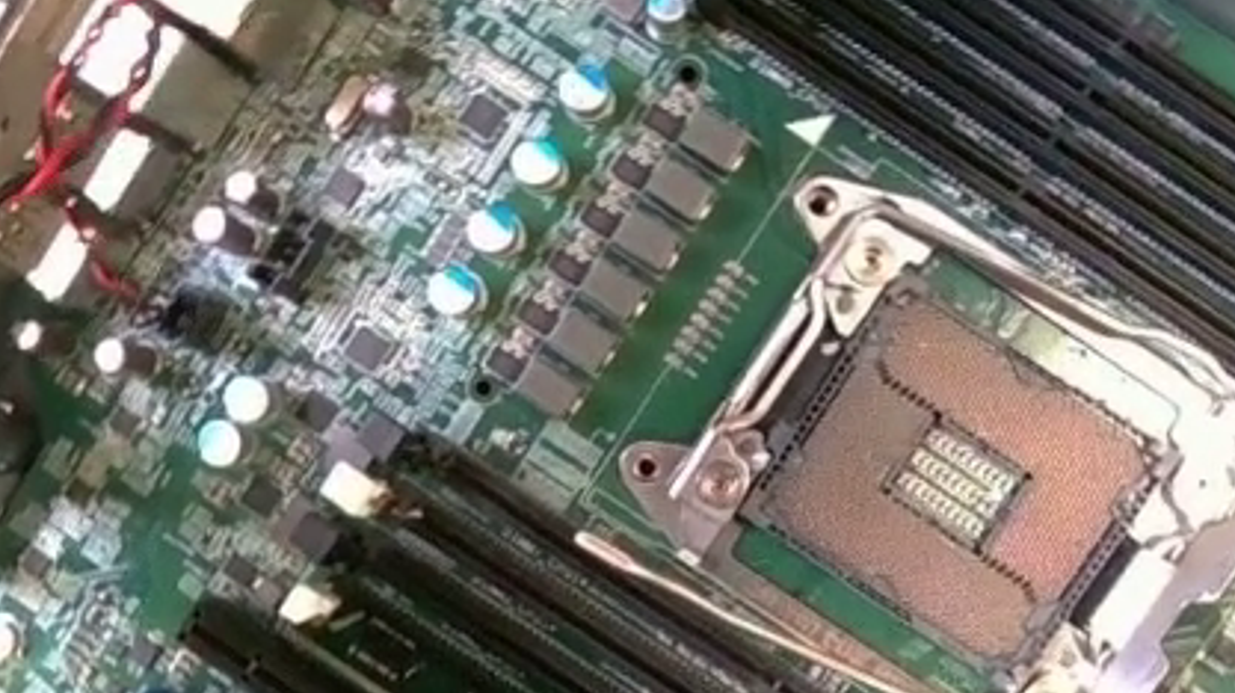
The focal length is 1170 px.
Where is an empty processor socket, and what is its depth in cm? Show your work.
Location: (966, 478)
Edge pixels: (813, 391), (1096, 570)
Size in the image = √((1096 − 813)² + (570 − 391)²) = 335 px
Actual size ≈ 5.9 cm
Depth = focal length × actual size ÷ size in the image = 1170 × 5.9 ÷ 335 = 20.6 cm
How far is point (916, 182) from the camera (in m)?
0.21
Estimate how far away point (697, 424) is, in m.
0.21
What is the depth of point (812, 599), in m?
0.21
